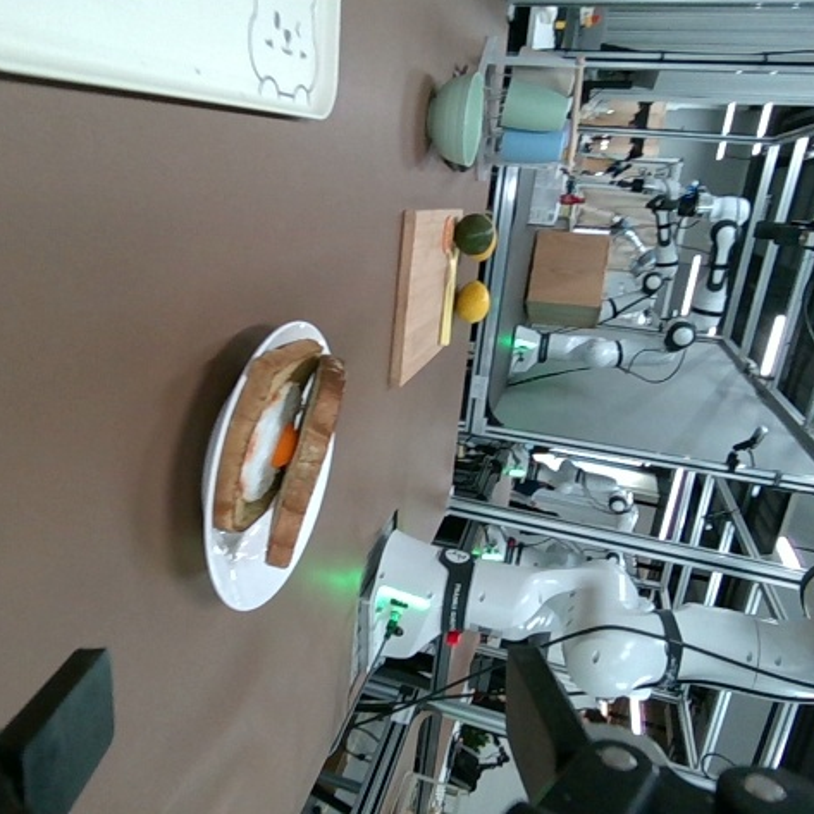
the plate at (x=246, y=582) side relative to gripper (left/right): Left
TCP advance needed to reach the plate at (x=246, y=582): 33.3 centimeters
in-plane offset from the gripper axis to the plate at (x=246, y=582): Left by 7.1 centimeters and down by 9.9 centimeters
